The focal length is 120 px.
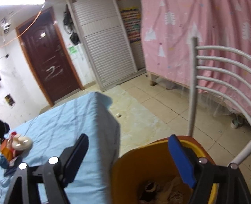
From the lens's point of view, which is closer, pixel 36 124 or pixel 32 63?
pixel 36 124

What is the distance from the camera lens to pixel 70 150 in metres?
0.080

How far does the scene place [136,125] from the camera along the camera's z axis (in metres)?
1.248

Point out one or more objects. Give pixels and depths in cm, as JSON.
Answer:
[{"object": "brown door", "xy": [50, 60], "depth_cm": 204.2}, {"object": "yellow bin", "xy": [126, 170], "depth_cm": 28.3}]

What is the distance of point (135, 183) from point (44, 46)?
2.689 metres

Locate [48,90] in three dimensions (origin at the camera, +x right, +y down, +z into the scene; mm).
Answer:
(-1674, -272, 2250)

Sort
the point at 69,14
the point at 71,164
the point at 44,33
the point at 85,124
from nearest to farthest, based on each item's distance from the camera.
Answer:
the point at 71,164 < the point at 85,124 < the point at 69,14 < the point at 44,33

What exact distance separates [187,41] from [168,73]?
1.538 ft

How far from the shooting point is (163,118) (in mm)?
1218

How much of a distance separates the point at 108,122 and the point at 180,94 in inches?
53.03

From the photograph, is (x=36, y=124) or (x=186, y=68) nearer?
(x=36, y=124)

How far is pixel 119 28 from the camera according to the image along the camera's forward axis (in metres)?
1.776

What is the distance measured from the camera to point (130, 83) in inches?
82.43

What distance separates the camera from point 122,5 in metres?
1.631

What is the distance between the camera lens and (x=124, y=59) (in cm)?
206.7

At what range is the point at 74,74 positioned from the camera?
2340 mm

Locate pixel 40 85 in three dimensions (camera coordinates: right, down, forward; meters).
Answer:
(-1.803, -0.366, 2.081)

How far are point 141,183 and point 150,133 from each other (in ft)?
2.580
